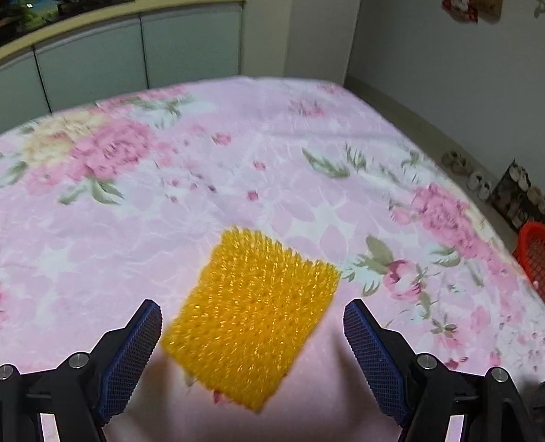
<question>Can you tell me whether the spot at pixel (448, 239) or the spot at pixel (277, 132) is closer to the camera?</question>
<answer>spot at pixel (448, 239)</answer>
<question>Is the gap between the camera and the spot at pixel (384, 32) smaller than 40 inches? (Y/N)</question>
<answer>N.</answer>
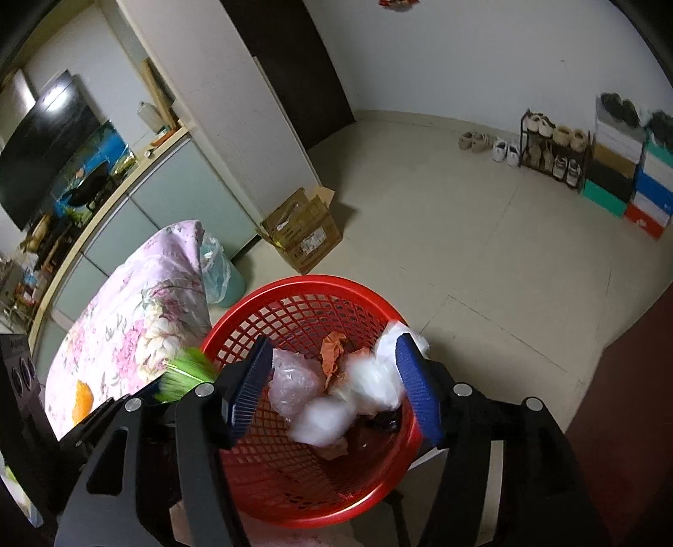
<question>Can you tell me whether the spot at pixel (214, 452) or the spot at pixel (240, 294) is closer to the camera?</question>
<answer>spot at pixel (214, 452)</answer>
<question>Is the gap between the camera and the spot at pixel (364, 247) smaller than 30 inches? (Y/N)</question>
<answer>N.</answer>
